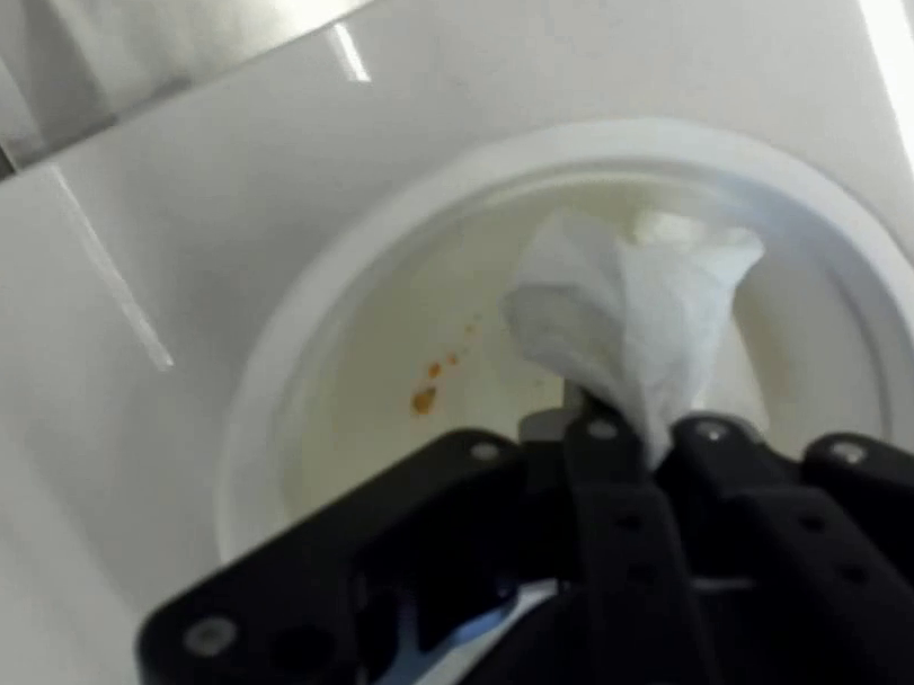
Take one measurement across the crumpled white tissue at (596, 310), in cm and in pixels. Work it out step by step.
Actual size ≈ 3.8 cm
Endpoints: (514, 278), (718, 357)
Size in the image = √((718 - 514)² + (357 - 278)²) = 219 px
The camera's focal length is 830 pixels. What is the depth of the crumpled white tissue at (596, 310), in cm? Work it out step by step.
Distance = focal length × actual size / size in the image = 830 × 3.8 / 219 = 14.4 cm
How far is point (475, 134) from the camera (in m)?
0.20
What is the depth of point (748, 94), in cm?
21.2
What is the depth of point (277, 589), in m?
0.09
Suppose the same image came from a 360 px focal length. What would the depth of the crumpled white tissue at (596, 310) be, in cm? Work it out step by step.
Distance = focal length × actual size / size in the image = 360 × 3.8 / 219 = 6.2 cm
